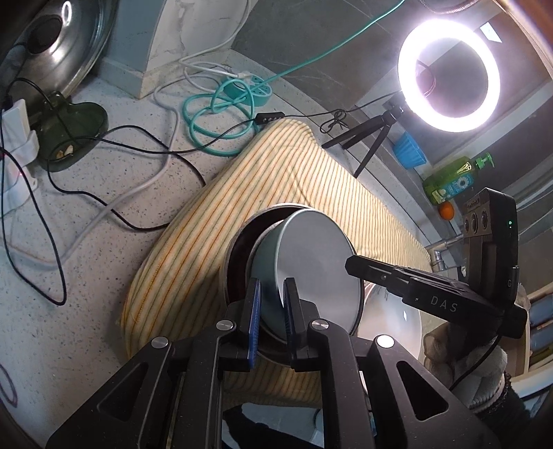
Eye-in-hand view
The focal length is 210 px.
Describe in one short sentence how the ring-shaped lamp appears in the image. The ring lamp is lit and glows bright white.
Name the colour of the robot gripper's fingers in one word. Black
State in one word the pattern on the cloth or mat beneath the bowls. Striped
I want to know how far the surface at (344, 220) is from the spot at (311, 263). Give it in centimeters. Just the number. 19.6
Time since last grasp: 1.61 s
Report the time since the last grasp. 1.61 s
